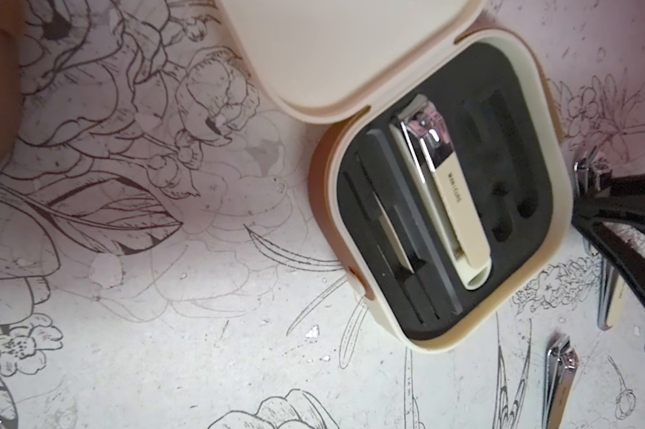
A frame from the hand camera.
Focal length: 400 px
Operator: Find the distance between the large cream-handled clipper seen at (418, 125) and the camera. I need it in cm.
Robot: 15.7
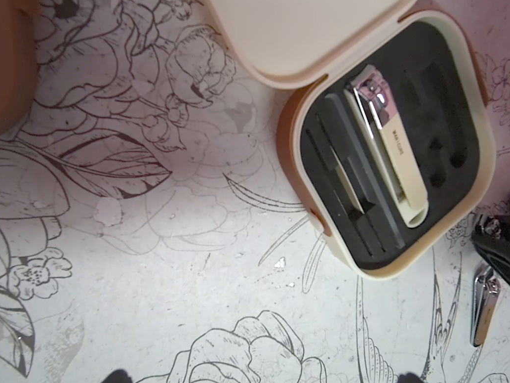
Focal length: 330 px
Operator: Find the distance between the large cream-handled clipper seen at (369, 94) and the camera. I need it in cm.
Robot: 15.8
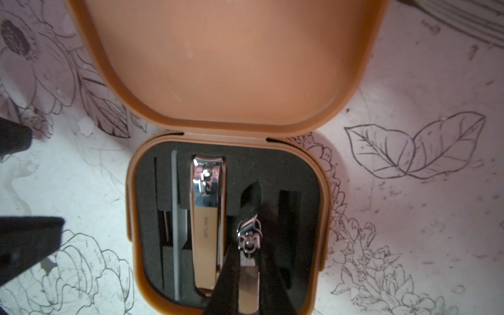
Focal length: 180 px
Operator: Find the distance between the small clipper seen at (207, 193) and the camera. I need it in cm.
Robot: 9.2
